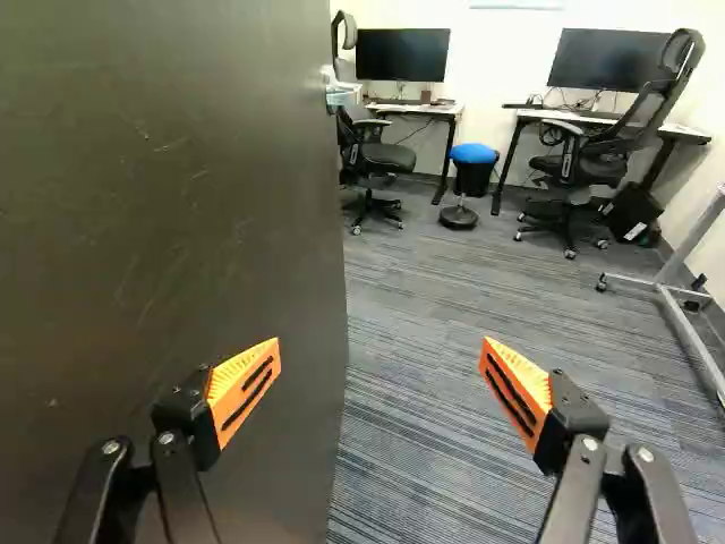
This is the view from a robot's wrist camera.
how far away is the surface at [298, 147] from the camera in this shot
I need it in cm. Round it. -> 39 cm
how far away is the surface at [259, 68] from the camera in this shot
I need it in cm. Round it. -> 27 cm
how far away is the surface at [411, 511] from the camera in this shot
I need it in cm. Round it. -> 80 cm
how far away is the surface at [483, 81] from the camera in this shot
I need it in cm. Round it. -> 232 cm
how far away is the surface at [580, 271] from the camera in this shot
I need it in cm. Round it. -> 175 cm
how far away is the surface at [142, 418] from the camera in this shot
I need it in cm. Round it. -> 17 cm
